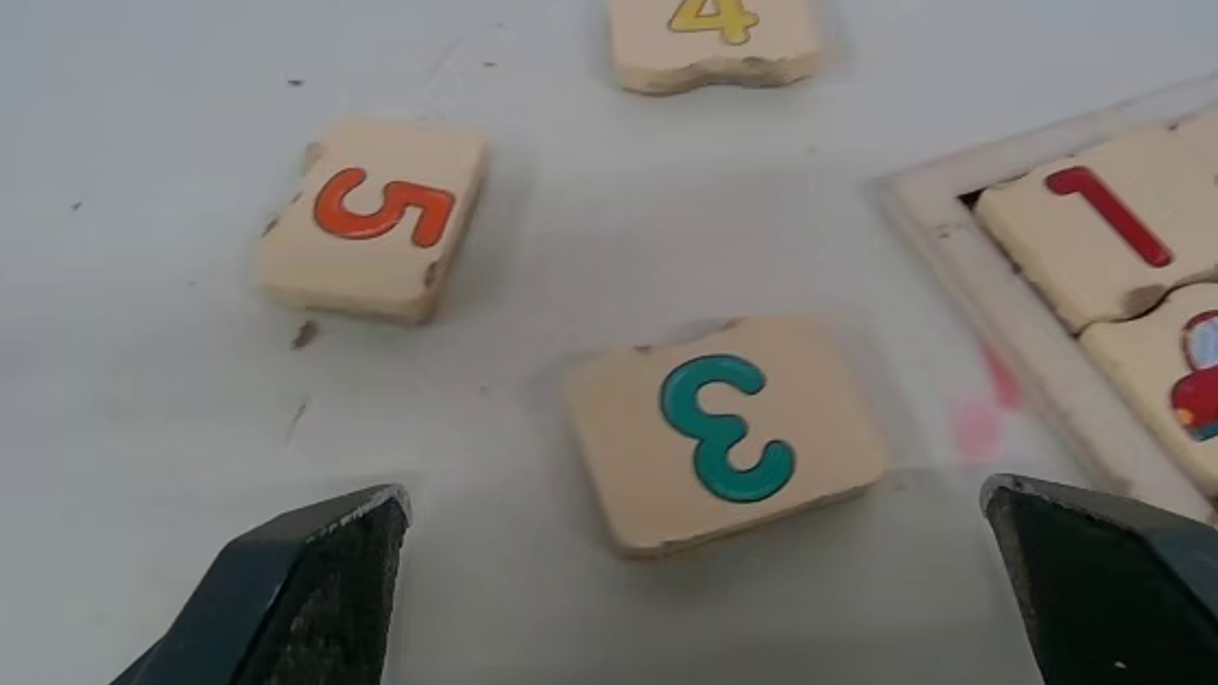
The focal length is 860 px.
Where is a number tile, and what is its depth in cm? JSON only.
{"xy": [690, 29], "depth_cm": 15.0}
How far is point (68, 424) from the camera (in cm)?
11.5
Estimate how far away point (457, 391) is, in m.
0.117
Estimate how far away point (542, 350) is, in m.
0.120
